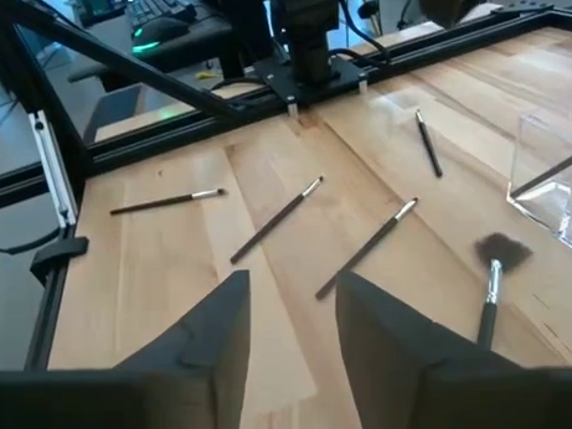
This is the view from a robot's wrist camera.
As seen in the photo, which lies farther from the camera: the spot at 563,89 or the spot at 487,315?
the spot at 563,89
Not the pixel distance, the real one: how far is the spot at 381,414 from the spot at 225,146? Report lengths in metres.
0.486 metres
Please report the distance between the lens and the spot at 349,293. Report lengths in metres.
0.094 metres
